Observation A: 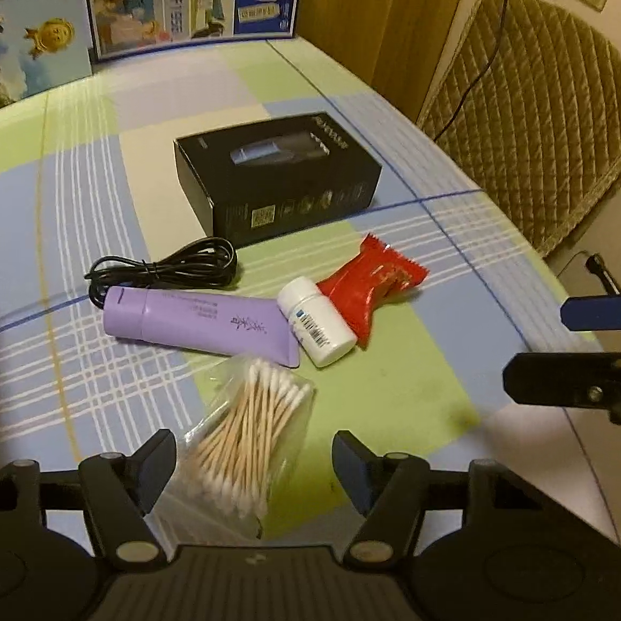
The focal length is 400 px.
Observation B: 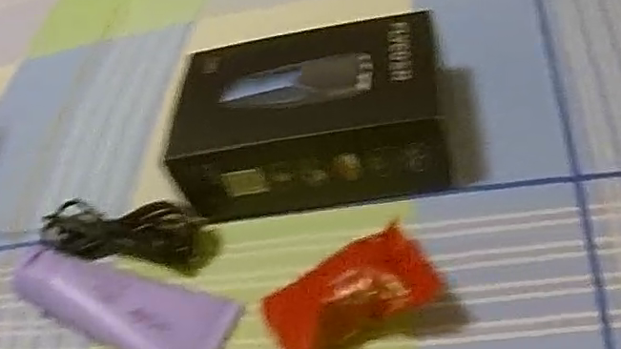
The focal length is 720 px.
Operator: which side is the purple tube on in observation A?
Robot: Left
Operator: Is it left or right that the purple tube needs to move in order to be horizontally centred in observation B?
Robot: Right
